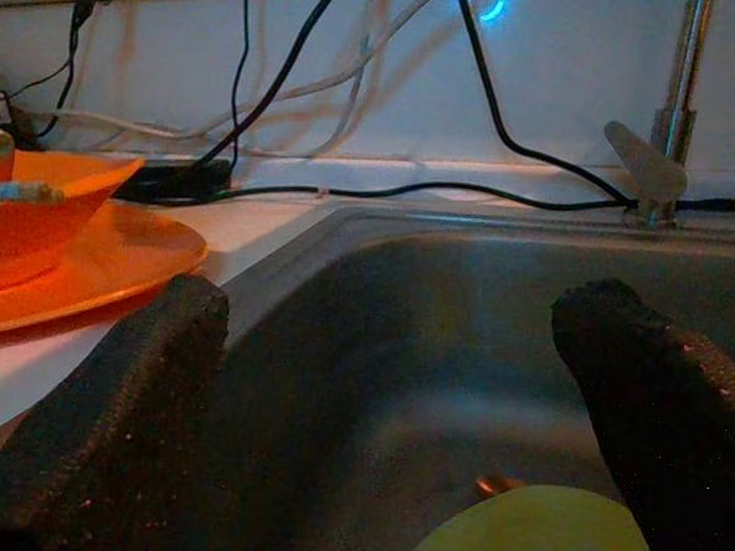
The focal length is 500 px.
**Question:** As seen in the photo, which lies farther from the camera: point 525,437 or point 391,107?
**Answer:** Point 391,107

**Question:** Please tell me the depth of point 320,226 as seen from the camera.
**Answer:** 15.5 inches

**Question:** Say the depth of point 580,139.
**Answer:** 16.2 inches

**Question:** Checking: how far is point 525,437 from point 391,107?
**Answer:** 12.1 inches

**Question:** Say the depth of point 580,132.
**Answer:** 16.2 inches

**Question:** What depth does the camera see point 416,350 at?
**Answer:** 15.7 inches

